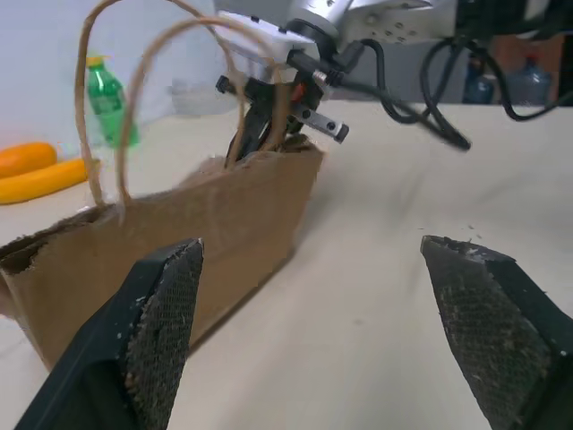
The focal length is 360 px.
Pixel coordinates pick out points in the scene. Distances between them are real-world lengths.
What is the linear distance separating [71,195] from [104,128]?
18.9 centimetres

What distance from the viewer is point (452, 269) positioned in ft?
0.281

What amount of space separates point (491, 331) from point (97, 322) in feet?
0.249

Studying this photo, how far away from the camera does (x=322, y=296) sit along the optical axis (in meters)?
0.275

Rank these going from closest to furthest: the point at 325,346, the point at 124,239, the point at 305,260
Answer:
the point at 124,239 < the point at 325,346 < the point at 305,260

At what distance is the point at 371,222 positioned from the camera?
35.0cm

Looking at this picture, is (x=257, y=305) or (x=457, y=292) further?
(x=257, y=305)

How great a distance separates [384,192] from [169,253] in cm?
34.3

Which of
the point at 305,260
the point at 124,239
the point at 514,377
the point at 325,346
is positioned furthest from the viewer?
the point at 305,260

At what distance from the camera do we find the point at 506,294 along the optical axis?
0.219ft

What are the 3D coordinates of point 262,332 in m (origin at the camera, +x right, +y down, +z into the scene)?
(-0.018, 0.082, 0.254)

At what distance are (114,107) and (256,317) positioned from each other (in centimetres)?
53.5

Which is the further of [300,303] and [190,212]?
[300,303]

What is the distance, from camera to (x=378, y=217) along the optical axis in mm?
356

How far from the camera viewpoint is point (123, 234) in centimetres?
16.9

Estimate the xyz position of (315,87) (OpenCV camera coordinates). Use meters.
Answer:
(0.022, -0.101, 0.270)

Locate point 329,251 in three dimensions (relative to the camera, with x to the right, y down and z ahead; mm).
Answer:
(38, 30, 320)

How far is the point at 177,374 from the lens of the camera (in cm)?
7.9

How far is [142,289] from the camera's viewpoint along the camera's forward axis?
68 millimetres

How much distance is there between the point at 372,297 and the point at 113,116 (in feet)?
1.909

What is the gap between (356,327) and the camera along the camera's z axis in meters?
0.246

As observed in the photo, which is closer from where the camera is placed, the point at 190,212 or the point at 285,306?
the point at 190,212

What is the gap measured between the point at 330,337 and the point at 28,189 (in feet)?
1.663
